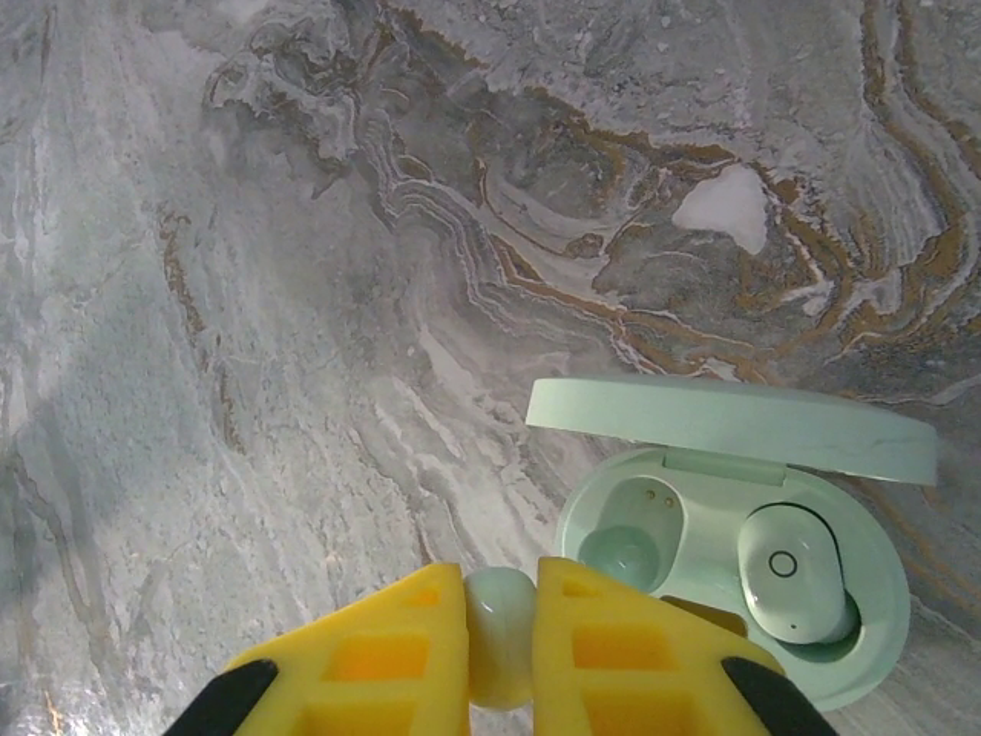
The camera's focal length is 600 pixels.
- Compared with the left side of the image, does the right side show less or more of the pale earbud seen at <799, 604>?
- more
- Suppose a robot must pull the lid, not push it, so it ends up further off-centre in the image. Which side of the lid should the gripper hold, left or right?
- right
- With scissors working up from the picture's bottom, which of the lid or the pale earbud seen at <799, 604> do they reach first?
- the pale earbud
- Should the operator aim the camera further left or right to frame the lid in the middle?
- right
